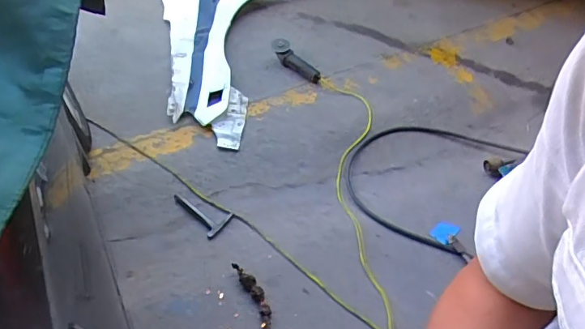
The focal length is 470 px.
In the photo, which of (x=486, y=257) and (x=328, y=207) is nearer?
(x=486, y=257)

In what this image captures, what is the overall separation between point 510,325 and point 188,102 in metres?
1.774

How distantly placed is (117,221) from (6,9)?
104.1 centimetres

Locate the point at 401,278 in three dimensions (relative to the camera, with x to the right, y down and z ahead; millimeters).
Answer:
(330, 345, 1420)

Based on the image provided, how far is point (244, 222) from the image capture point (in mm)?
1637

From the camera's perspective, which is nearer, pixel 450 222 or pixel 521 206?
pixel 521 206

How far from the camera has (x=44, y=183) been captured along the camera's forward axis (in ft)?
4.336

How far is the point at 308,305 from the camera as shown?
4.719ft

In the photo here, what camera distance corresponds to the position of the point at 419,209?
5.271 ft

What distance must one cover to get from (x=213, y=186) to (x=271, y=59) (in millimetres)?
667

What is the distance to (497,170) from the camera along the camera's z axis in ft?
5.410

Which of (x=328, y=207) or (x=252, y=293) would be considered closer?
(x=252, y=293)

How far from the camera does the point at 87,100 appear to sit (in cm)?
207.6

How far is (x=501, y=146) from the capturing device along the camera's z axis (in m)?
1.861

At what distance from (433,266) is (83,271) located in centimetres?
104.6

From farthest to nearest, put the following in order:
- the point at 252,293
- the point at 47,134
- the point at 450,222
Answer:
the point at 450,222 > the point at 252,293 > the point at 47,134

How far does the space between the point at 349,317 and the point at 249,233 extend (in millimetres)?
431

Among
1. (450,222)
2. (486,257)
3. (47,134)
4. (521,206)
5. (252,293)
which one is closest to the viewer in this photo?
(521,206)

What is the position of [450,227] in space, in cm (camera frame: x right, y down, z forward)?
(52.2, 20.8, 155.3)

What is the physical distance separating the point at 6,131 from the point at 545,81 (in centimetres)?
212.6

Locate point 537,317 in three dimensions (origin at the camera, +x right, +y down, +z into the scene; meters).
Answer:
(0.195, 0.121, 0.373)

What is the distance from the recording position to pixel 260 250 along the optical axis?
1534mm

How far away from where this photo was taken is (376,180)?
171.9cm
